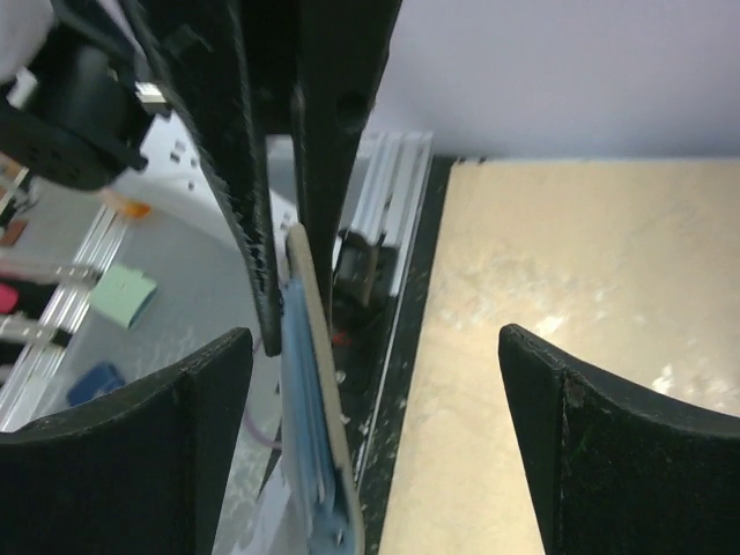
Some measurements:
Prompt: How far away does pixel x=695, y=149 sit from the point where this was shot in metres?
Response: About 0.564 metres

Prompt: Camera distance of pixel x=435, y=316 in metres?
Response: About 0.559 metres

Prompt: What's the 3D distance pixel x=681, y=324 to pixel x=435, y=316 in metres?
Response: About 0.264 metres

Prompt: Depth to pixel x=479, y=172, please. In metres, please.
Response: About 0.637 metres

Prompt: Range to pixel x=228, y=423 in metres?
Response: About 0.124 metres

